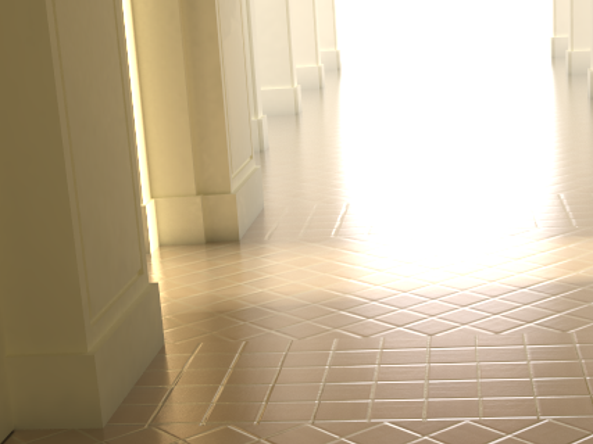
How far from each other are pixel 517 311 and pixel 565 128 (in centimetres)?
856

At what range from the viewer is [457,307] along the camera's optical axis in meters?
8.39

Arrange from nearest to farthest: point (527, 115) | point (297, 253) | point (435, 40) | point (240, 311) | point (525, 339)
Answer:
point (525, 339) → point (240, 311) → point (297, 253) → point (527, 115) → point (435, 40)

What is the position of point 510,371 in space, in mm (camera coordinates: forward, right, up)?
(7029, 1245, -870)

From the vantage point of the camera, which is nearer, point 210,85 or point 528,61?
point 210,85

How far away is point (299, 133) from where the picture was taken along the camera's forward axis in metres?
17.5

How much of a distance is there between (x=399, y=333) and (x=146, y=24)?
13.5 feet

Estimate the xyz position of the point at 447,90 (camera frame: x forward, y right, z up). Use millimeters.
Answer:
(21622, 2666, 2293)

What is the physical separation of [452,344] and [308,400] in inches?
48.7

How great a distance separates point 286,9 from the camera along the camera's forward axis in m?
19.5

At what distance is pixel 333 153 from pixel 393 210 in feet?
12.6

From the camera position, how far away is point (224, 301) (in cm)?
894

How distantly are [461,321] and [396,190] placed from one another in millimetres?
4798

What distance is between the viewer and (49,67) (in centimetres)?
623

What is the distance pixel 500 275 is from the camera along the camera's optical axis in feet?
30.0

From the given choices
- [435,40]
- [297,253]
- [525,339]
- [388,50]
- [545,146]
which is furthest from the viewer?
[435,40]

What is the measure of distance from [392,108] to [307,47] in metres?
4.28

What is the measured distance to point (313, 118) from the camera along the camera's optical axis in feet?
62.6

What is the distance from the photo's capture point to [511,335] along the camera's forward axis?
770cm

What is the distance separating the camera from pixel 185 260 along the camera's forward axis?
10.3 metres

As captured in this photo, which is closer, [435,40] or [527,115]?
[527,115]

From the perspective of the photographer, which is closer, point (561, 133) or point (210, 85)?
point (210, 85)

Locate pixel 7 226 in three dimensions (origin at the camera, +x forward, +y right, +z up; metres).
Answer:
(6.44, -1.52, -0.03)
